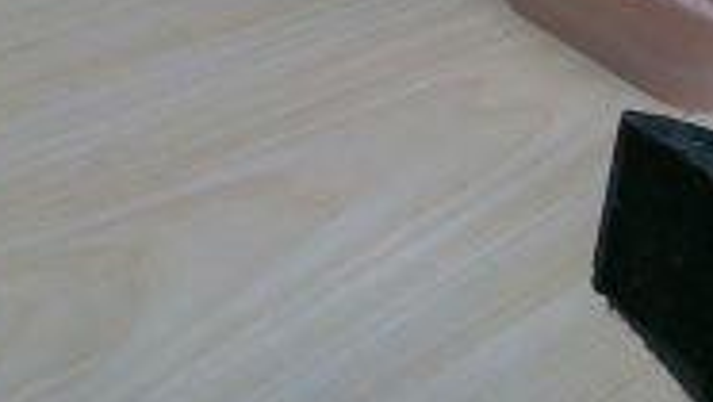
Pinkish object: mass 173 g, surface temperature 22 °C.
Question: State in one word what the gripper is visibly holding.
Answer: Nothing

Question: Can you tell how far the point at (x=350, y=308) is from the camera in m?
Answer: 0.209 m

Question: How far back from the lens is the point located at (x=695, y=28) in m?
Answer: 0.262 m

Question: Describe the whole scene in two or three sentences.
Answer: A pale surface with a wood-grain pattern fills most of the slightly blurry view. A dark, angular object juts in from the right edge, and part of a smooth pinkish-brown object with a rounded edge shows in the top right corner.

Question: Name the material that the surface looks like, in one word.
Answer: Wood

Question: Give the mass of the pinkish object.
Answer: 173 g

